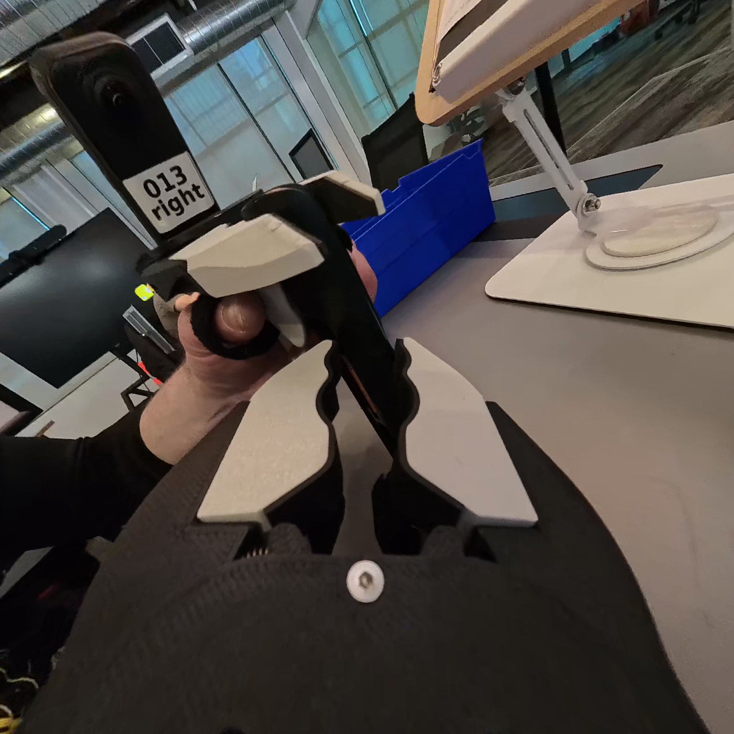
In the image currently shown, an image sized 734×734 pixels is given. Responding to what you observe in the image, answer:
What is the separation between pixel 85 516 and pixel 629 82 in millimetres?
5130

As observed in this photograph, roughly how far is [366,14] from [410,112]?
5.315 m

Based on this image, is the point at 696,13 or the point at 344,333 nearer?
the point at 344,333

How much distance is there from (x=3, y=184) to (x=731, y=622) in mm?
5483

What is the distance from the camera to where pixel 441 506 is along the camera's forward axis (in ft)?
0.216

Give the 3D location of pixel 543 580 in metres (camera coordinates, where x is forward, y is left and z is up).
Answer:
(0.053, -0.030, -0.037)

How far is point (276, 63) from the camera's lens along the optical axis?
4299 millimetres

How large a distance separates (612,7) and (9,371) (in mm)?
5905

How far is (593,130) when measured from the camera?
2752mm

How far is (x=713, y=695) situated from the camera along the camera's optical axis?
0.090 meters

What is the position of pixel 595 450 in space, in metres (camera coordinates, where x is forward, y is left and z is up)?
(0.155, -0.115, -0.042)

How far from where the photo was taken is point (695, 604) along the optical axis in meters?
0.104

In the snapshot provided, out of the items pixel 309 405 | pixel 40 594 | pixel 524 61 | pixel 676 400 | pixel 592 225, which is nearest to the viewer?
pixel 309 405

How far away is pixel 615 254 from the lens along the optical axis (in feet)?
0.779

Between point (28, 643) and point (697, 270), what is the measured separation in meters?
0.558

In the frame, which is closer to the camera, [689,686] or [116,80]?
[689,686]

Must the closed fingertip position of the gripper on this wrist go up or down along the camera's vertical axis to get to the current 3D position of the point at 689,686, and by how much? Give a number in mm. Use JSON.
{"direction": "down", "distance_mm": 105}

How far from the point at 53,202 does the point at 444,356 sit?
5408 millimetres

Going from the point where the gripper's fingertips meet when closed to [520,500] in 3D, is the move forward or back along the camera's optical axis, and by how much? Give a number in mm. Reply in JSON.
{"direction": "back", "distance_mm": 78}

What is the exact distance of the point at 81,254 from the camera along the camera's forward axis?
2947mm

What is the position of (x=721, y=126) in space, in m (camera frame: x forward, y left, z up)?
(0.305, -0.351, 0.239)

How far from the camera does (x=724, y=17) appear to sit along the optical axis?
2.996m

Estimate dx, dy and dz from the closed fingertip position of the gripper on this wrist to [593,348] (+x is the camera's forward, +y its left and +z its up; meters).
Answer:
(0.055, -0.146, 0.003)

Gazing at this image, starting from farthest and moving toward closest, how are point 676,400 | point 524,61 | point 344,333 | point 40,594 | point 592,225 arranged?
point 40,594, point 592,225, point 524,61, point 676,400, point 344,333

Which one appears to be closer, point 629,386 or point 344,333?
point 344,333

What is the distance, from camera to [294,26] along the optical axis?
3994mm

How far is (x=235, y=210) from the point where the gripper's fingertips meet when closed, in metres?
0.101
